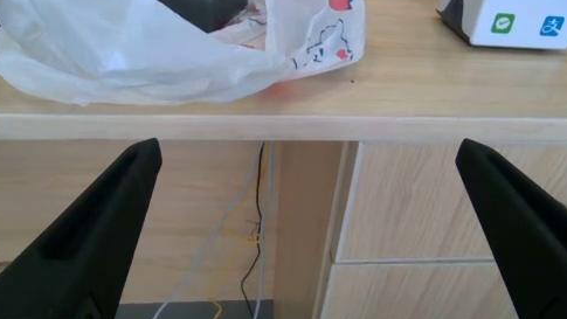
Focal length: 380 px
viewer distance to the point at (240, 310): 1049 millimetres
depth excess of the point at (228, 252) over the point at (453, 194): 652 millimetres
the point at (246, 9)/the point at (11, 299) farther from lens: the point at (246, 9)
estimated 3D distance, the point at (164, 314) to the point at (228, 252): 280 millimetres
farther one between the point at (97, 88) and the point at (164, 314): the point at (164, 314)
